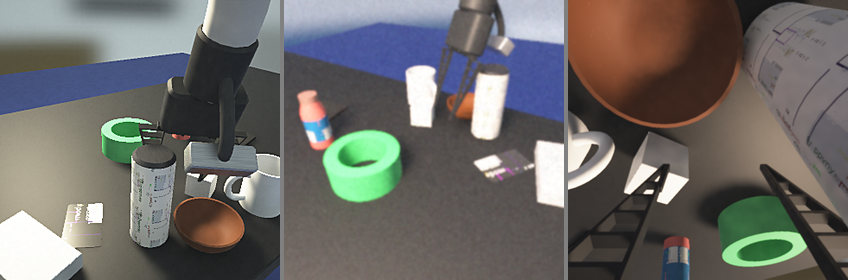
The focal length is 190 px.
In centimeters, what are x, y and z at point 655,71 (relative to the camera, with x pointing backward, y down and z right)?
(-13.4, -4.9, -3.7)

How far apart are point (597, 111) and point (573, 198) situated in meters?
0.14

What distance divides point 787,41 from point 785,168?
172 millimetres

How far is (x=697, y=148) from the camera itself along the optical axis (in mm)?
191

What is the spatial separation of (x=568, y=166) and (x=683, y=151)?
9.1 centimetres

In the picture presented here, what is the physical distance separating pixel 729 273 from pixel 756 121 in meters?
0.45

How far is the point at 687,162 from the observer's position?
171 millimetres

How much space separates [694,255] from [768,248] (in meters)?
0.16

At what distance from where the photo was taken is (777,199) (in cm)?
25.6

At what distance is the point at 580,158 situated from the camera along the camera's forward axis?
6.07 inches

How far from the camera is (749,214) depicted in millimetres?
239

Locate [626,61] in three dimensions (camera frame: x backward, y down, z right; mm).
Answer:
(-126, -53, -55)

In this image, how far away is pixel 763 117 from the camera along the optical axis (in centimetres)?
17.3

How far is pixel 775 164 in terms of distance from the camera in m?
0.22

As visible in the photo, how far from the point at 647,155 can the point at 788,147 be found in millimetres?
143

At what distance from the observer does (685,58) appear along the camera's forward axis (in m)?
0.13

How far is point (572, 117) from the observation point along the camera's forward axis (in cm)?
15.0

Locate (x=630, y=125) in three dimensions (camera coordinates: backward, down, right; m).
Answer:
(-0.166, -0.013, -0.069)
